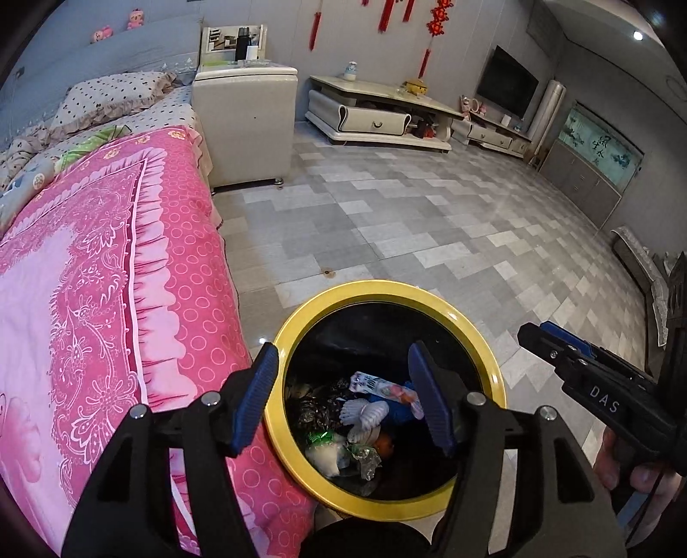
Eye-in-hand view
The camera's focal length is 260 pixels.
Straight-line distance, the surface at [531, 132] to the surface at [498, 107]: 1.109 m.
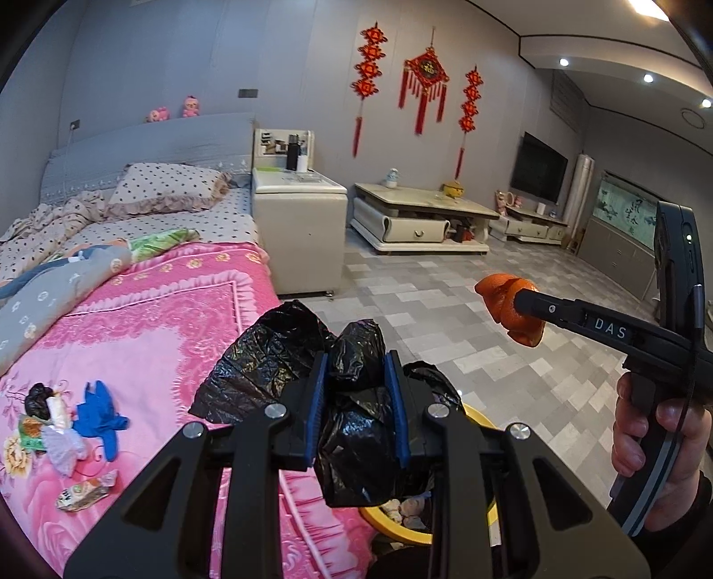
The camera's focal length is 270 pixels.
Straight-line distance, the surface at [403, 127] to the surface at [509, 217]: 1.888 m.
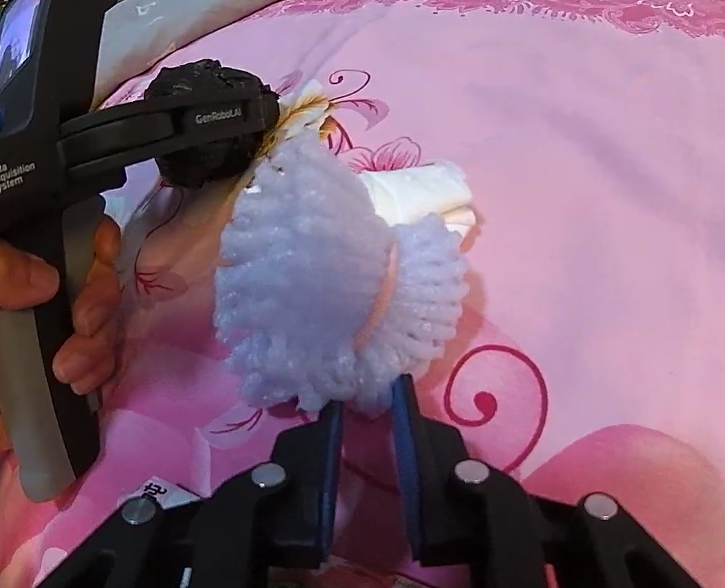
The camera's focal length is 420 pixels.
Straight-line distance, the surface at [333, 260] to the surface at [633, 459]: 0.106 m.
